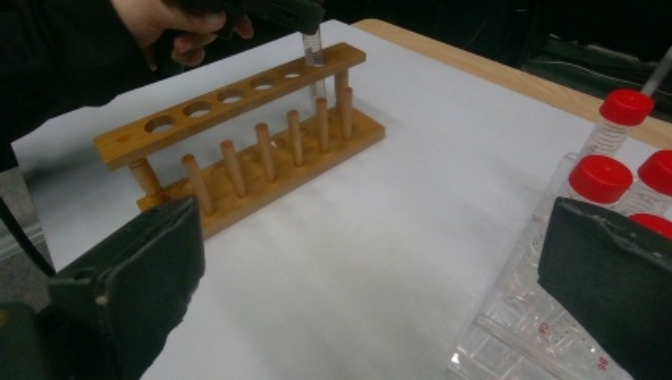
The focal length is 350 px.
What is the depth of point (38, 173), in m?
0.352
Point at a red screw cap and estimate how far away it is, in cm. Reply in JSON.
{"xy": [626, 106], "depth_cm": 18.3}
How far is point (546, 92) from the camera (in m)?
0.467
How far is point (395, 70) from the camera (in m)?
0.481
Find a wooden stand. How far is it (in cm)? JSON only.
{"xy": [257, 173], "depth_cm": 31.8}
